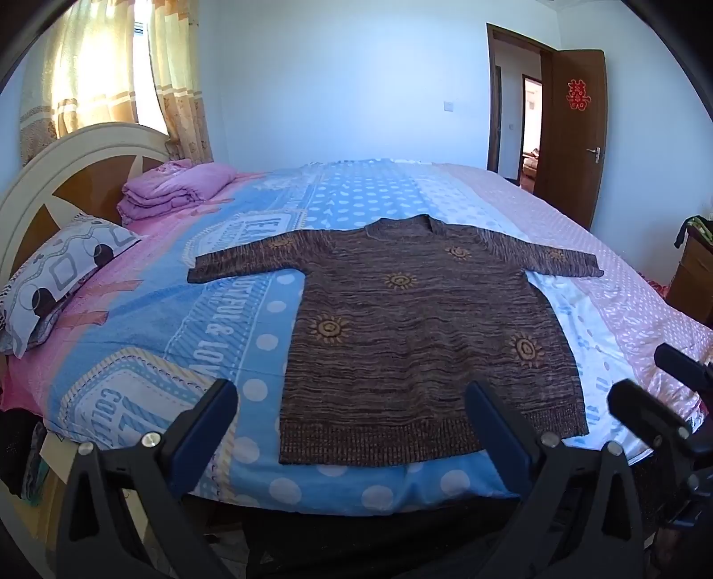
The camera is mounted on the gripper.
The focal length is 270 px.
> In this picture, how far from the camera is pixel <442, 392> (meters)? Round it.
0.26 m.
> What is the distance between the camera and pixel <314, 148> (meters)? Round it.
2.07 m.
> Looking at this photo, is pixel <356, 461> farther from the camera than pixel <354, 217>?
No.
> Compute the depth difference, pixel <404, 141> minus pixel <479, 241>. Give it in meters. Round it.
1.51 m.
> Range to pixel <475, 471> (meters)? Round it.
0.21 m.
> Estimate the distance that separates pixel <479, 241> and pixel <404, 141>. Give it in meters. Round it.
1.98 m.
